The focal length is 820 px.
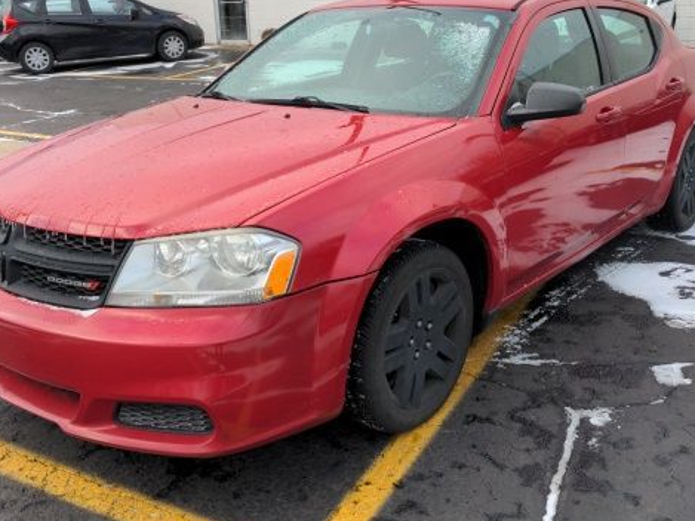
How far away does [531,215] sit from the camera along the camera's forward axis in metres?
3.48

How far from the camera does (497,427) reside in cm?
310

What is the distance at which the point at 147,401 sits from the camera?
8.22 feet

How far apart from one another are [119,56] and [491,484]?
14.6 m

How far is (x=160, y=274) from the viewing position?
2.52 metres

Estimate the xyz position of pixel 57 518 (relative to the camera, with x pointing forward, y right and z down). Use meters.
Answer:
(2.70, -0.93, 0.83)

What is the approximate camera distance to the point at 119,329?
249 centimetres

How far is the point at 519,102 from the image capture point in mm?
3460

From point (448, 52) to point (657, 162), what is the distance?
161 cm

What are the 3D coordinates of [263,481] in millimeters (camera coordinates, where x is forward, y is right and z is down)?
(2866, -290, 763)

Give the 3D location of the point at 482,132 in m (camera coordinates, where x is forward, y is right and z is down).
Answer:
(3.25, 0.54, -0.51)

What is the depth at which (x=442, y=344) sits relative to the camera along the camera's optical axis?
124 inches

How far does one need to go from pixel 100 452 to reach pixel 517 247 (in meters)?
1.83

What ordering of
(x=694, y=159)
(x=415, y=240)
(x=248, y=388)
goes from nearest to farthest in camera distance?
(x=248, y=388) < (x=415, y=240) < (x=694, y=159)

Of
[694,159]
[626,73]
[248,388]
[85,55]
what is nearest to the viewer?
[248,388]

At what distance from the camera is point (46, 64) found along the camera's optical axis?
48.7ft

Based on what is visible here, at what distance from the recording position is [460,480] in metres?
2.79

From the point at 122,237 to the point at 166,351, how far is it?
1.30ft

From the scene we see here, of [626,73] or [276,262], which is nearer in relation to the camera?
[276,262]

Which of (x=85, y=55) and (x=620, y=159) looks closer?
(x=620, y=159)

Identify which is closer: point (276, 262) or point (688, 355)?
point (276, 262)

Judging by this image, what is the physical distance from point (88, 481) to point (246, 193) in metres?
1.16

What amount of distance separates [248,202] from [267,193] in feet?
0.26
